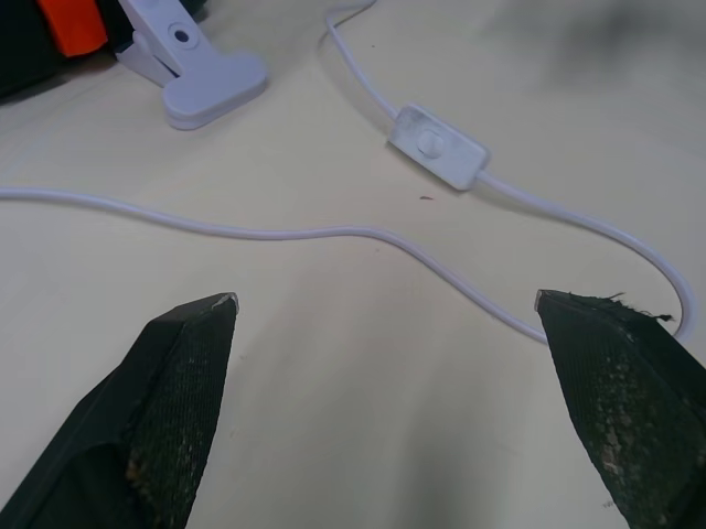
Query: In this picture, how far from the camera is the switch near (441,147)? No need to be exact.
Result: About 23 cm
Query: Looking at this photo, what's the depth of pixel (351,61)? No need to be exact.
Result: About 30 cm
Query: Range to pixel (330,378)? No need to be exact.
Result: About 17 cm
